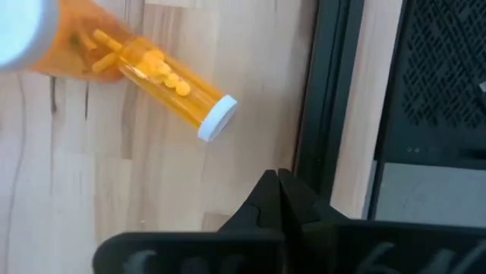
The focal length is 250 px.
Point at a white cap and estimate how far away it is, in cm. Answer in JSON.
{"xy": [222, 111], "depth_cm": 11.9}
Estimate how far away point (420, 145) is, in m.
0.396
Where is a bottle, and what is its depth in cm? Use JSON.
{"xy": [64, 39], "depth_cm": 9.1}
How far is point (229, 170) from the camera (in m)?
0.148
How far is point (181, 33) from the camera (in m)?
0.140
